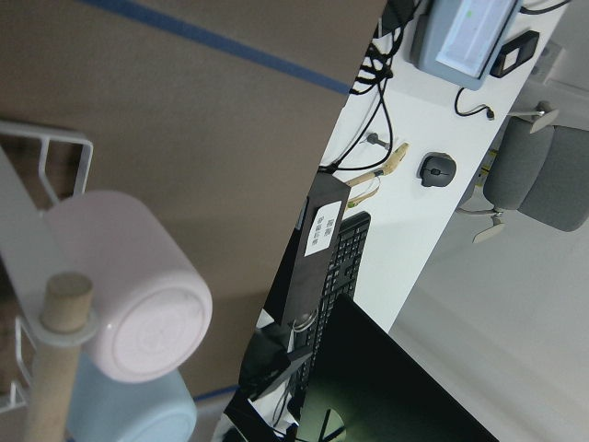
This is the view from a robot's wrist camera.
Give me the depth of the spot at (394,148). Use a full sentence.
Looking through the camera, the spot at (394,148) is about 2.4 ft away.

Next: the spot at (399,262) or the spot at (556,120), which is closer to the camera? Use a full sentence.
Checking the spot at (399,262) against the spot at (556,120), the one with less depth is the spot at (399,262).

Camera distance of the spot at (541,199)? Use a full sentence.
The spot at (541,199) sits 5.9 ft from the camera.

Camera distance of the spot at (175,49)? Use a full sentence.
Looking through the camera, the spot at (175,49) is about 1.0 ft away.

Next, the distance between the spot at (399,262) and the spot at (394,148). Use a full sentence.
Measured in 3D, the distance from the spot at (399,262) to the spot at (394,148) is 1.2 ft.

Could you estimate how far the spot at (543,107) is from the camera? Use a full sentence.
Seen from the camera, the spot at (543,107) lies at a depth of 5.4 ft.

